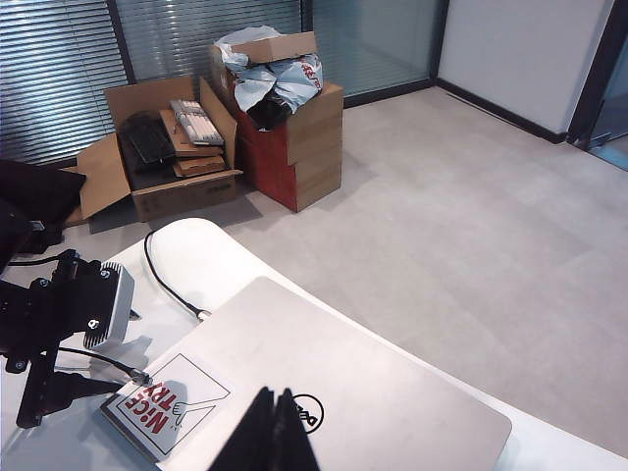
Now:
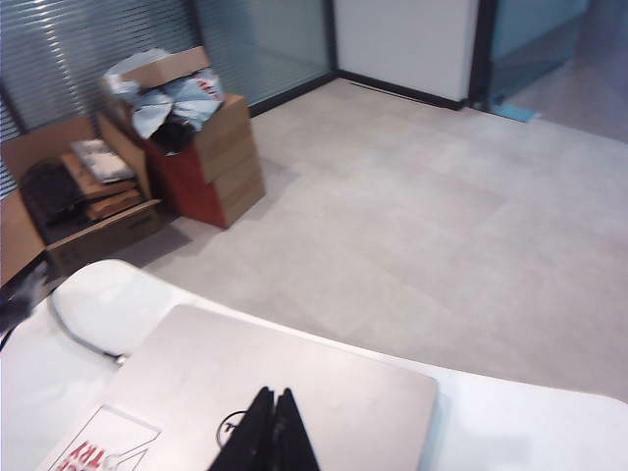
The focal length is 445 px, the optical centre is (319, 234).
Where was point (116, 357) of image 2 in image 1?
[197, 312]
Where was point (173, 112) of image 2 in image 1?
[273, 90]
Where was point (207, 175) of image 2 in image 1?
[291, 157]
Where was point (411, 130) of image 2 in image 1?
[501, 154]
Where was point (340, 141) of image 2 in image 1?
[424, 150]
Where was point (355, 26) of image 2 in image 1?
[466, 38]
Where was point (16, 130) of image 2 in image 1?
[125, 79]
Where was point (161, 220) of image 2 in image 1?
[238, 190]
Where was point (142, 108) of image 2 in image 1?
[246, 81]
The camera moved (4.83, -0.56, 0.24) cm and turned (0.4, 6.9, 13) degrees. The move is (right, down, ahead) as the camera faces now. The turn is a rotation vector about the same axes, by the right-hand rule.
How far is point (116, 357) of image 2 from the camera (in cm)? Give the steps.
In image 1: (197, 312)
Lens distortion: small
With the camera's turn undone = (197, 312) rotated by (-0.4, -6.9, -13) degrees = (160, 351)
Shift in x = 160 - 116 = 44 px
Pixels from centre = 160 - 319 = -159 px
Depth = (focal length * move right - pixels from centre * move ahead) / shift = (445 * 4.83 - (-159) * 0.24) / 44 = (2149.35 - (-38.16)) / 44 = 2187.51 / 44 = 49.7 cm
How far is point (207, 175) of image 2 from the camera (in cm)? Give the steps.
In image 1: (291, 157)
Lens distortion: small
With the camera's turn undone = (291, 157) rotated by (-0.4, -6.9, -13) degrees = (220, 173)
Shift in x = 220 - 207 = 13 px
Pixels from centre = 220 - 319 = -99 px
Depth = (focal length * move right - pixels from centre * move ahead) / shift = (445 * 4.83 - (-99) * 0.24) / 13 = (2149.35 - (-23.76)) / 13 = 2173.11 / 13 = 167.2 cm
